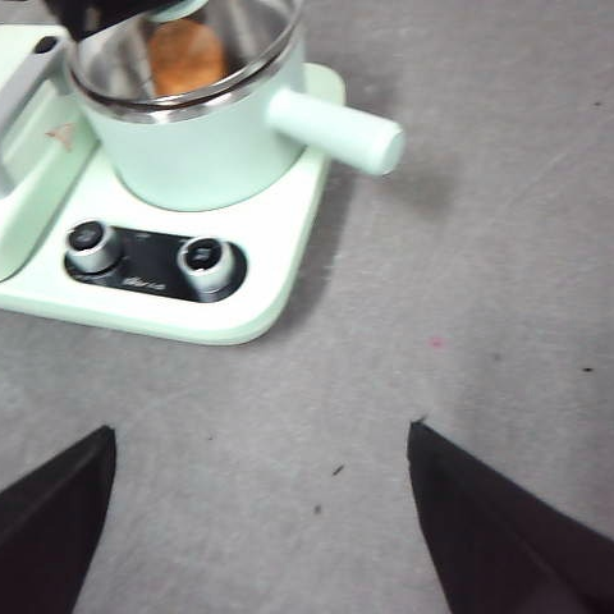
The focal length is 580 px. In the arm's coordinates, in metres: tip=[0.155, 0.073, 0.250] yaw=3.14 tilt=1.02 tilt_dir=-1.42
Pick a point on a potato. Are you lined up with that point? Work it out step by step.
Potato: at (186, 55)
Going straight down, the gripper lands: below the picture
Offset right in the picture ≈ -0.069 m
Offset up in the picture ≈ 0.299 m
Picture right, in the arm's axes = (cos(yaw), sin(yaw)) = (cos(3.14), sin(3.14)) = (-1.000, 0.002)
Picture up, in the arm's axes = (-sin(yaw), cos(yaw)) = (-0.002, -1.000)
Move = offset right × picture right + offset up × picture up = -0.069 × (-1.000, 0.002) + 0.299 × (-0.002, -1.000) = (0.068, -0.299) m
Goal = tip + move = (0.155, 0.073) + (0.068, -0.299) = (0.223, -0.226) m
Length of the move = √(0.068² + (-0.299)²) = 0.307 m
Lined up (within 0.02 m)? 0.307 ≥ 0.02, so no
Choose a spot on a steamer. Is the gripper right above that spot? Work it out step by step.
Steamer: at (198, 140)
Going straight down, the gripper lands: below the picture
Offset right in the picture ≈ -0.064 m
Offset up in the picture ≈ 0.243 m
Picture right, in the arm's axes = (cos(yaw), sin(yaw)) = (cos(3.14), sin(3.14)) = (-1.000, 0.002)
Picture up, in the arm's axes = (-sin(yaw), cos(yaw)) = (-0.002, -1.000)
Move = offset right × picture right + offset up × picture up = -0.064 × (-1.000, 0.002) + 0.243 × (-0.002, -1.000) = (0.064, -0.243) m
Goal = tip + move = (0.155, 0.073) + (0.064, -0.243) = (0.219, -0.170) m
Length of the move = √(0.064² + (-0.243)²) = 0.251 m
Lined up (within 0.02 m)? 0.251 ≥ 0.02, so no
